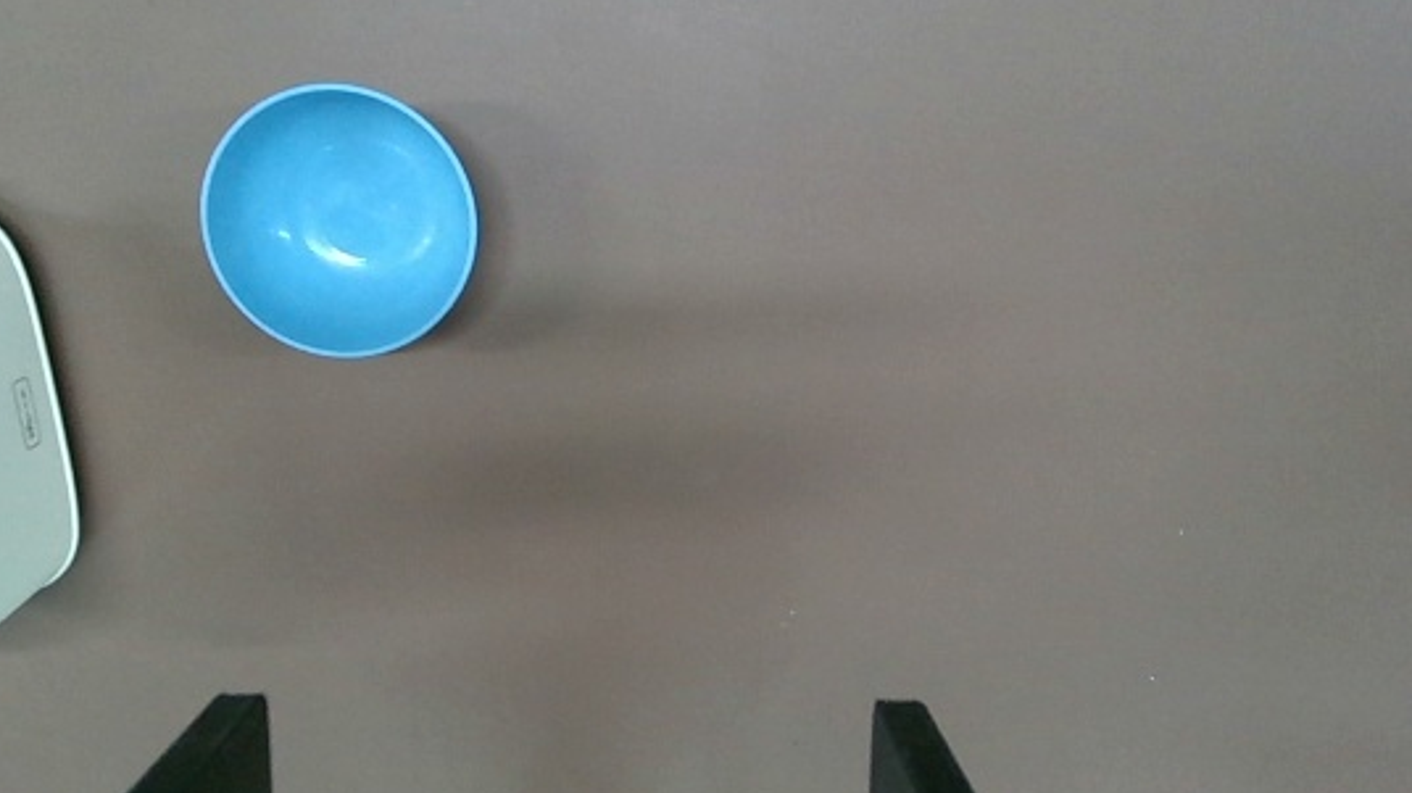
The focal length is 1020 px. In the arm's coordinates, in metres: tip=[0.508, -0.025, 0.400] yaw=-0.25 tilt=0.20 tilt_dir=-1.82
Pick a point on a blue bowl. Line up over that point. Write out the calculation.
Blue bowl: pixel (335, 204)
Where the gripper would land: (620, 239)
Offset right in the image ≈ -0.148 m
Offset up in the image ≈ 0.025 m
Image right, in the arm's axes = (cos(yaw), sin(yaw)) = (cos(-0.25), sin(-0.25)) = (0.969, -0.247)
Image up, in the arm's axes = (-sin(yaw), cos(yaw)) = (0.247, 0.969)
Move = offset right · image right + offset up · image up = -0.148 · (0.969, -0.247) + 0.025 · (0.247, 0.969) = (-0.137, 0.061) m
Target = tip + move = (0.508, -0.025) + (-0.137, 0.061) = (0.371, 0.036) m
Length of the move = √((-0.137)² + 0.061²) = 0.150 m
Already lined up (within 0.02 m)? 0.150 ≥ 0.02, so no
